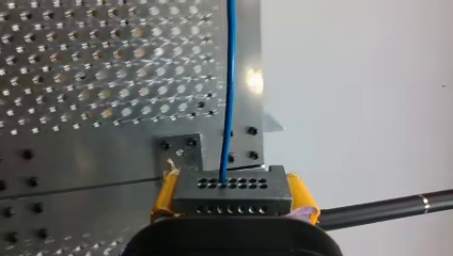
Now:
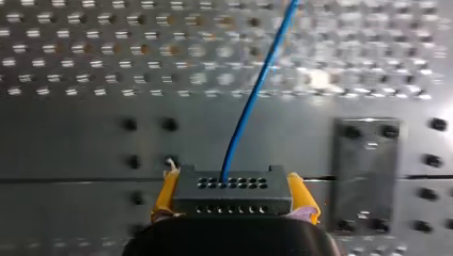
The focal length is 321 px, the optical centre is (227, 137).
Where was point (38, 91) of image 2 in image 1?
out of view
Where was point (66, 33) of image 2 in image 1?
out of view
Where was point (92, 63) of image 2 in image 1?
out of view
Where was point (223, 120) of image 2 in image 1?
[68, 144]
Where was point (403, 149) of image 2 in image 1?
[207, 153]
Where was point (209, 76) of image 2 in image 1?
[51, 114]
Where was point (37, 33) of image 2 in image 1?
out of view
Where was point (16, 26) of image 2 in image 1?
out of view
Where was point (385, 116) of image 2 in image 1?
[188, 131]
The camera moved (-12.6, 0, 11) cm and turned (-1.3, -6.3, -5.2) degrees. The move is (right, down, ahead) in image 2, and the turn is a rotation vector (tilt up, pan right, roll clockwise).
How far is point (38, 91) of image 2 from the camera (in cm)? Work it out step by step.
Match in image 1: out of view, so can't triangulate
Depth ~ 23.1 cm
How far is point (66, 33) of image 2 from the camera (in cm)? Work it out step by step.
Match in image 1: out of view, so can't triangulate
Depth ~ 22.3 cm
